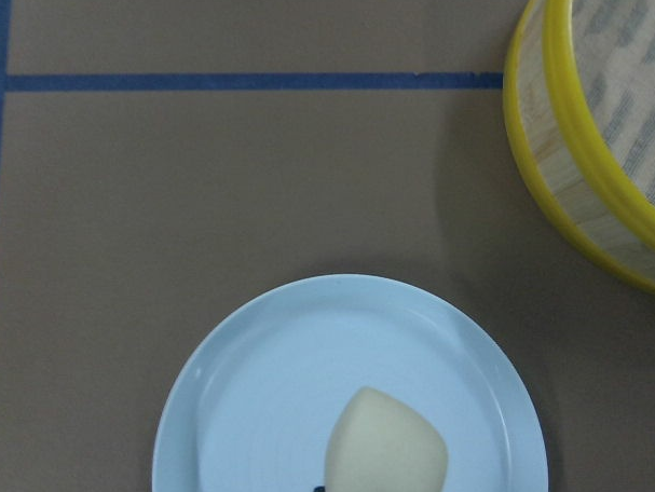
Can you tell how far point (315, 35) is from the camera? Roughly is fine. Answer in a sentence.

Point (315, 35) sits about 285mm away.

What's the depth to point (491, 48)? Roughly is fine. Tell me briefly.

Somewhere near 281mm.

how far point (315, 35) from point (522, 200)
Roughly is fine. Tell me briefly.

Roughly 148mm in a straight line.

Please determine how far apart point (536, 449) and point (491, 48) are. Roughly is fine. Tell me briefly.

Straight line: 214mm.

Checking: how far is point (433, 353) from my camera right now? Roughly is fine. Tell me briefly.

255mm from the camera.

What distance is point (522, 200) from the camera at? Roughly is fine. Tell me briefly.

Around 270mm.

